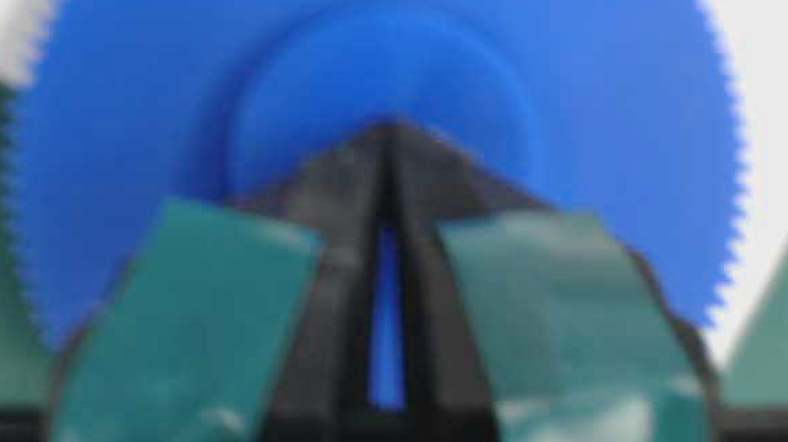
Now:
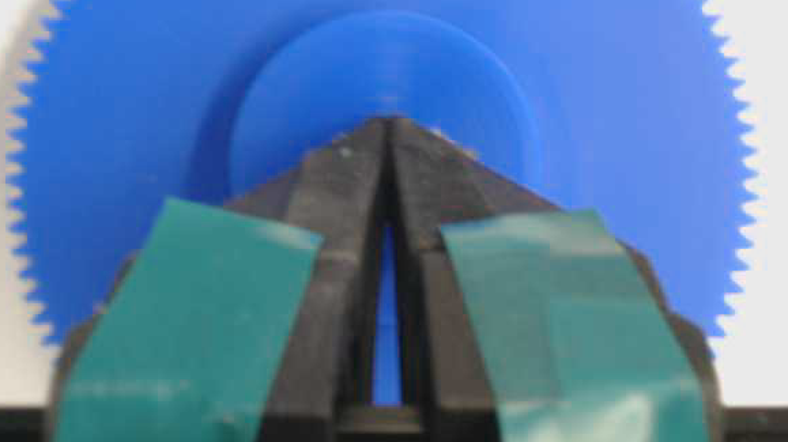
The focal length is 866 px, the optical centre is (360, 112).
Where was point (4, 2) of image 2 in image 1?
out of view
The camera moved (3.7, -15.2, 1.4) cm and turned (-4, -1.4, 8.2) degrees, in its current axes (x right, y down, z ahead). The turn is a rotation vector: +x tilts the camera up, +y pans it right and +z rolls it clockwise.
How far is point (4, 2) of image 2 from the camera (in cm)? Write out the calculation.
Same point in image 1: out of view, so can't triangulate
Depth by eye ≈ 16.2 cm
